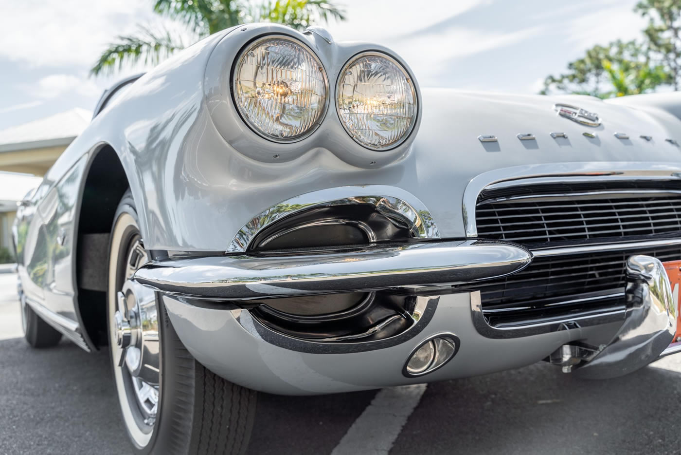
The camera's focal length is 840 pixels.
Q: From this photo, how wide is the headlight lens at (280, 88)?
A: Somewhere near 0.15 meters.
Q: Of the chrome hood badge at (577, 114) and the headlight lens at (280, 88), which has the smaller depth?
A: The headlight lens is closer.
